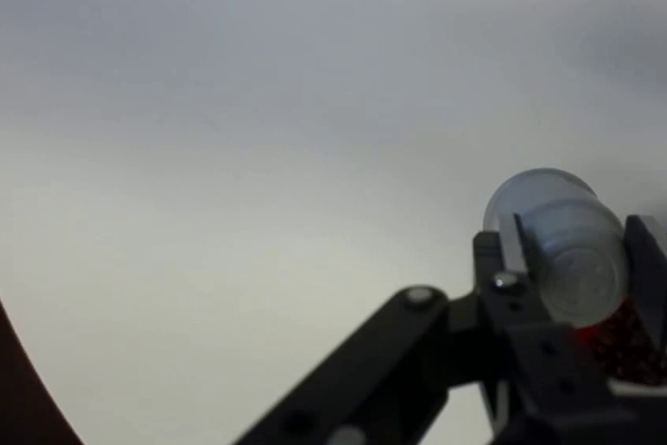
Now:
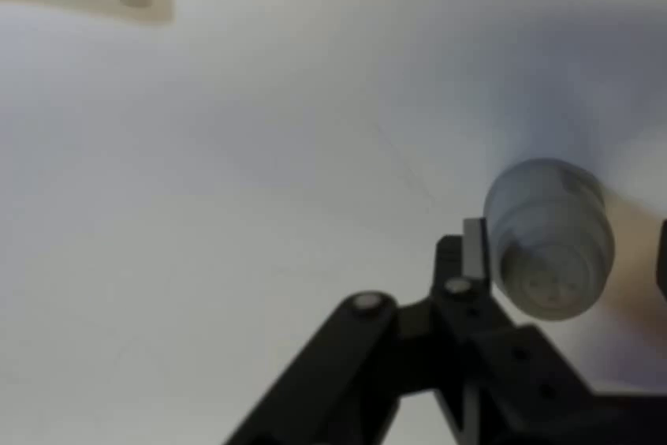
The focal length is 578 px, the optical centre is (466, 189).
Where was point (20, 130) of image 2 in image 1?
out of view
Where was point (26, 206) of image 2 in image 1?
[287, 36]
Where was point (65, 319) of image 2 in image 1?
[280, 115]
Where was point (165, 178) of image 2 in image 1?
[380, 49]
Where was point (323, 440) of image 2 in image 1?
on the gripper
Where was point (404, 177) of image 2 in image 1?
[528, 100]
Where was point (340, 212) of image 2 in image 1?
[480, 109]
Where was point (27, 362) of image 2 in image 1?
[245, 134]
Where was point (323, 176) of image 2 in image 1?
[478, 82]
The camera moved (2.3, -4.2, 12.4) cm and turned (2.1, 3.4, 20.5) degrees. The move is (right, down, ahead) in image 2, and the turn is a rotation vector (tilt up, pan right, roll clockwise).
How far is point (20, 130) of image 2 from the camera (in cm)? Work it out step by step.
Match in image 1: out of view, so can't triangulate
Depth by eye ~ 23.4 cm
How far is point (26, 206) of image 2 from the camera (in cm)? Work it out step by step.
Match in image 1: (287, 36)
Lens distortion: small
Corrected for the turn = (287, 36) rotated by (-2.1, -3.4, -20.5) degrees = (211, 134)
Disparity in x = 211 - 26 = 185 px
Pixels from centre = 211 - 466 = -255 px
Depth = (focal length * move right - pixels from centre * move ahead) / disparity = (578 * 2.3 - (-255) * 12.4) / 185 = (1329.4 - (-3162)) / 185 = 4491.4 / 185 = 24.3 cm
